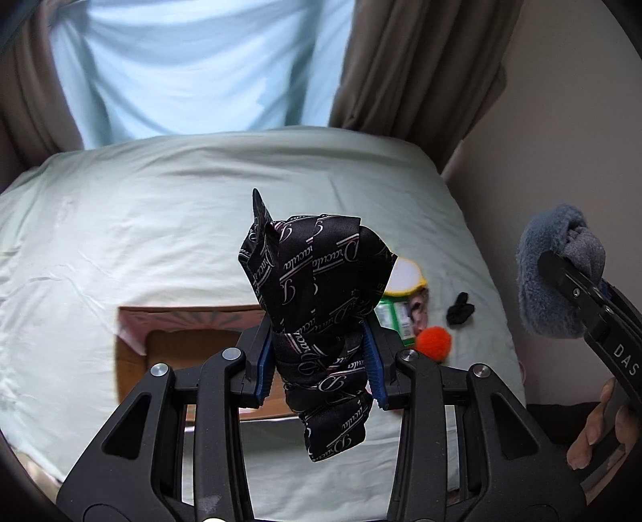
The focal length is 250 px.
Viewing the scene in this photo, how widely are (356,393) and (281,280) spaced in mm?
59

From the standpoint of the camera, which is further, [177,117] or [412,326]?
[177,117]

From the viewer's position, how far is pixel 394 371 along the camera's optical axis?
0.075 meters

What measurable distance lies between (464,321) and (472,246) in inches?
10.48

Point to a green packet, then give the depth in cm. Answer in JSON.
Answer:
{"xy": [395, 319], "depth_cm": 44.1}

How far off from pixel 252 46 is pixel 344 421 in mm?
919

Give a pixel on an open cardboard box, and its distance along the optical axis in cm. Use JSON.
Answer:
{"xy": [177, 341], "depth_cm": 34.2}

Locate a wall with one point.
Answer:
(562, 141)

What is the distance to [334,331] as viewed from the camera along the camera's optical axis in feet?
0.319

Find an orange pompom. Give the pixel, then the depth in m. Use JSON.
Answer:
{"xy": [433, 341], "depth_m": 0.391}

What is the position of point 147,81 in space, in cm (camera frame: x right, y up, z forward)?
(-60.9, 60.9, 54.6)

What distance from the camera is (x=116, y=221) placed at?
1.448ft

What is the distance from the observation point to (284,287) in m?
0.092

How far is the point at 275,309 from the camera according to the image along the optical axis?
9.3 centimetres

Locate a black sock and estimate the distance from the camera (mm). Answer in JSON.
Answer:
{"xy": [460, 309], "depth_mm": 455}

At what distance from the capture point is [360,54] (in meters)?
0.536

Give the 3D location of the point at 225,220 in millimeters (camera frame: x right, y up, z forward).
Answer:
(-205, 74, 508)

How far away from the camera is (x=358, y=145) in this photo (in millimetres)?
714

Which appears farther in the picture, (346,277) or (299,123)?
(299,123)

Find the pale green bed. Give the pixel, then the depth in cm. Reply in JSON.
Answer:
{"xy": [141, 225], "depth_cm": 45.2}

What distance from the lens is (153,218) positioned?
470 millimetres

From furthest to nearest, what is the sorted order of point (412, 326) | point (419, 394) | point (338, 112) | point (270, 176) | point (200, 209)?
point (338, 112), point (270, 176), point (200, 209), point (412, 326), point (419, 394)

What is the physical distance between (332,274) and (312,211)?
0.489 m
